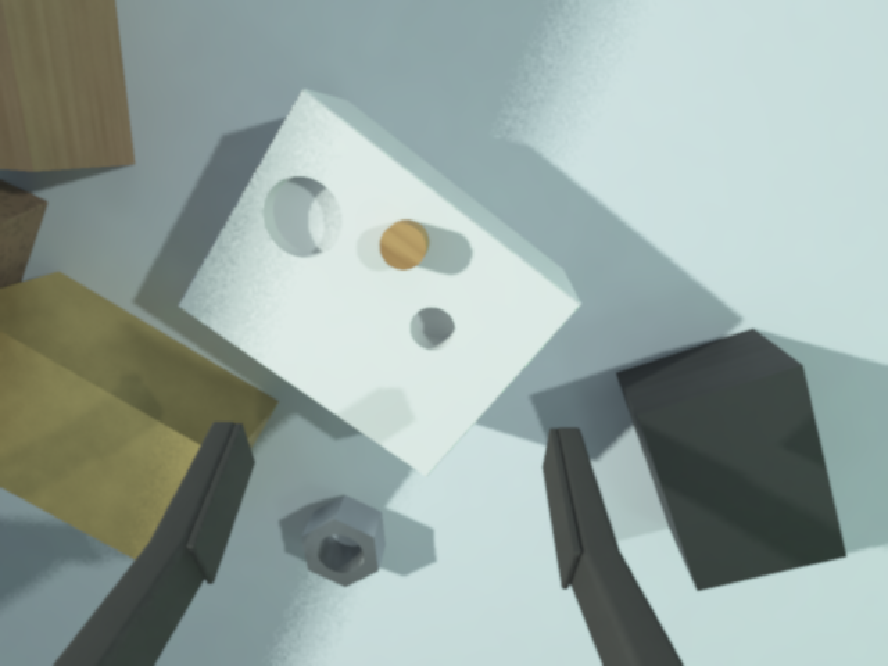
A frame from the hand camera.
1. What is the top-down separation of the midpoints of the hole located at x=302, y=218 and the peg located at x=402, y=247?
3.1 centimeters.
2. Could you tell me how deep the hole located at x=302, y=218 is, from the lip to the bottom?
0.8 centimeters.
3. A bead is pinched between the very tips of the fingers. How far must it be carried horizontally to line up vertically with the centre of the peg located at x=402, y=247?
3.8 centimeters.
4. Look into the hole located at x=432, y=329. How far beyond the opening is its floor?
1.2 centimeters.
